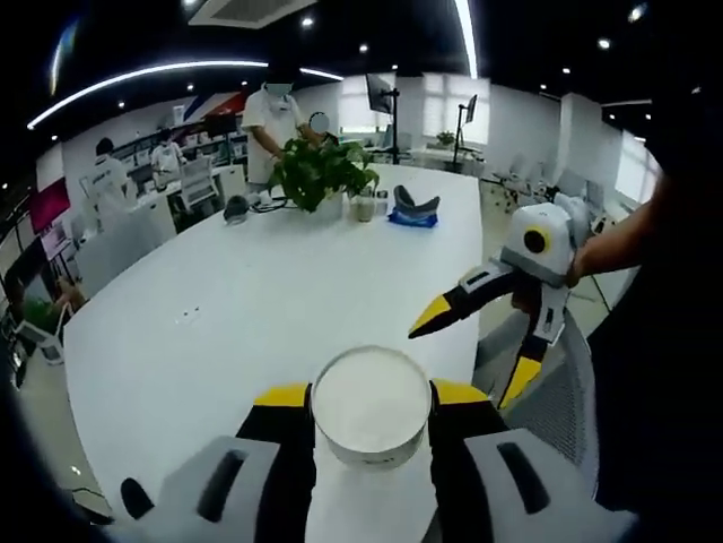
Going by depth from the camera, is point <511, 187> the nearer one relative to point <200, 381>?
No.
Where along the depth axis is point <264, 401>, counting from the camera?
8.4 centimetres.
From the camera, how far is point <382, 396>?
9.2 centimetres.
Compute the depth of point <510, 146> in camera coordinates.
390.7 centimetres.
